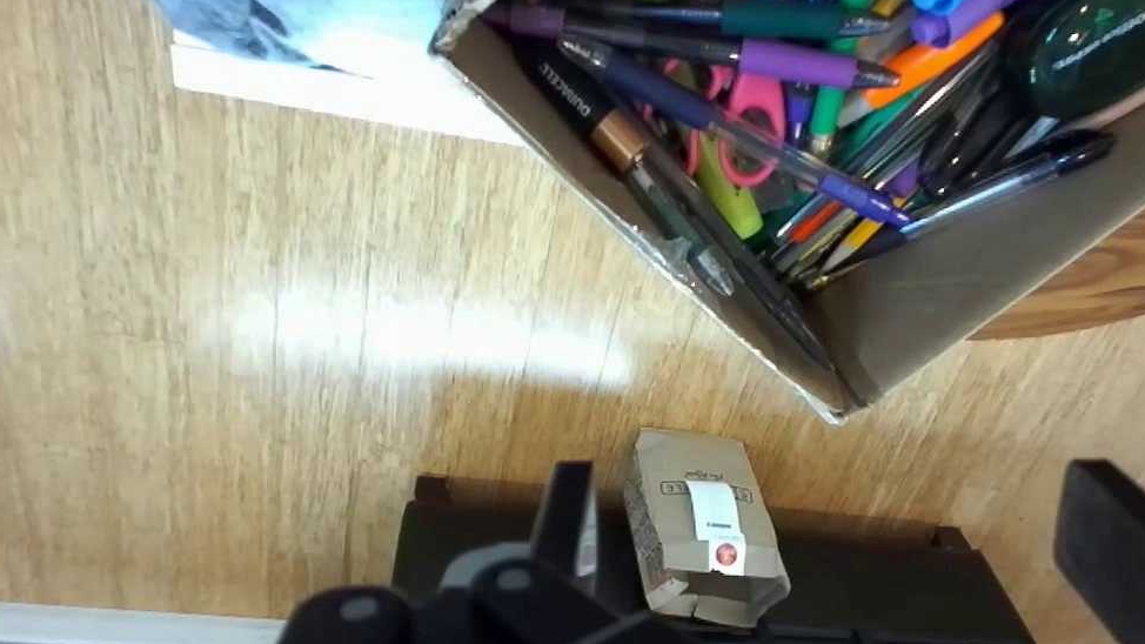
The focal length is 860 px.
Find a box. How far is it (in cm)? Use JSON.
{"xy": [695, 509], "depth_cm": 145.8}
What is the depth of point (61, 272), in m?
1.356
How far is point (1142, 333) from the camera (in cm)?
161.9
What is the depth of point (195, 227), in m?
1.341
